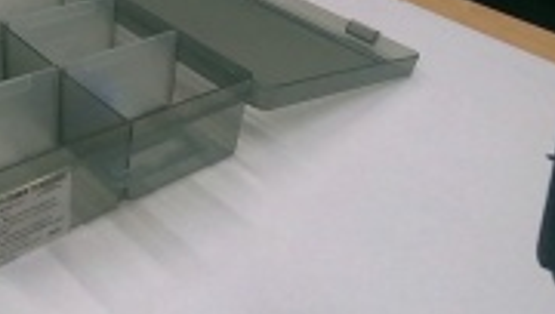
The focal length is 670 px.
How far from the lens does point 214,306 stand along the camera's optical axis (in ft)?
0.77

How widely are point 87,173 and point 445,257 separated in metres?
0.14

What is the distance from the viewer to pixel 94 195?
0.24m

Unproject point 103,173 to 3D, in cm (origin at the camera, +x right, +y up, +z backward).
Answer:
(-6.3, -0.6, -23.8)

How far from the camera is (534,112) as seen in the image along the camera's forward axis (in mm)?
389

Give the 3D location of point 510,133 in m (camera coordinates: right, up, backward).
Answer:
(0.114, 0.013, -0.364)

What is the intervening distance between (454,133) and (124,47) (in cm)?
17.3

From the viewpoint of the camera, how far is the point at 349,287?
0.26m

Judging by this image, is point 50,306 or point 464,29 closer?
point 50,306

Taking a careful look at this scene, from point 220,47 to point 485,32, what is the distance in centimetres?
21.2

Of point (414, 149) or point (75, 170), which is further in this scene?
point (414, 149)

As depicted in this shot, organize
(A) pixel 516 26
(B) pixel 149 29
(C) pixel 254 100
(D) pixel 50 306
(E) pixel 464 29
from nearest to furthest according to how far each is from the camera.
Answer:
1. (D) pixel 50 306
2. (C) pixel 254 100
3. (B) pixel 149 29
4. (E) pixel 464 29
5. (A) pixel 516 26

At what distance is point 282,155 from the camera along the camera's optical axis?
311 millimetres

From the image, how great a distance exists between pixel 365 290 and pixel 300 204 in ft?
0.15

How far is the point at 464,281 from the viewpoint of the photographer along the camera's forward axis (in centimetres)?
27.1

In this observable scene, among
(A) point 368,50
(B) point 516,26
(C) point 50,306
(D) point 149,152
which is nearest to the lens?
(C) point 50,306

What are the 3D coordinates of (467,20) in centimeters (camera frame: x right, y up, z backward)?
(13.3, 10.0, -50.8)

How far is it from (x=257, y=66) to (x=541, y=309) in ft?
0.58

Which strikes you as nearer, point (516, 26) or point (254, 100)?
point (254, 100)

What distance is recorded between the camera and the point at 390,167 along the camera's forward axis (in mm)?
320

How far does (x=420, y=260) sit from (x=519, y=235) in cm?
5.2

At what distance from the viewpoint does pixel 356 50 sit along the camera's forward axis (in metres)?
0.40

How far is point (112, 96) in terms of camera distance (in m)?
0.29
